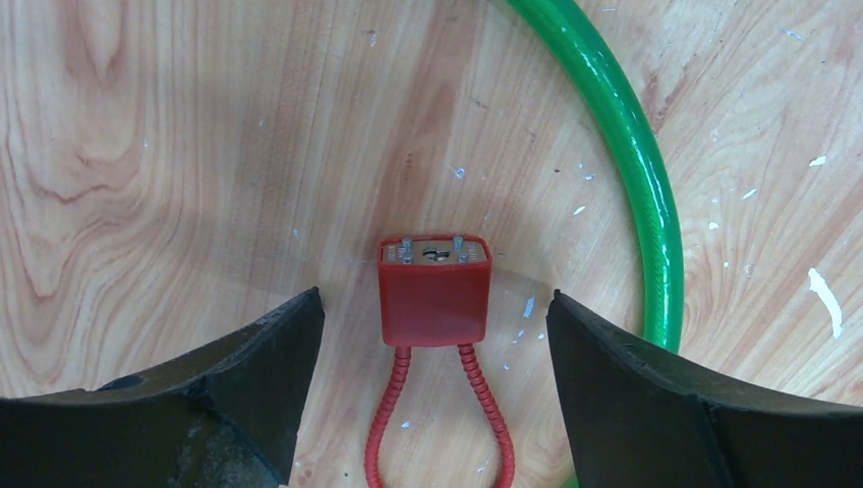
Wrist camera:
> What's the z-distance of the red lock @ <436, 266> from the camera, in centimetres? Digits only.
12.8
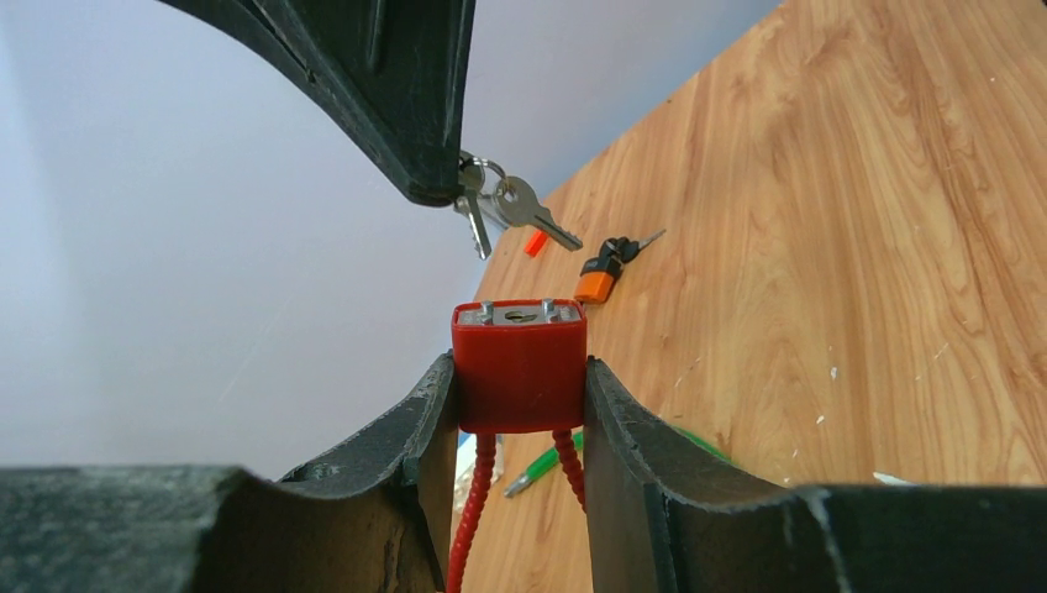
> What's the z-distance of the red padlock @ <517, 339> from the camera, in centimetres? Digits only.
12.8
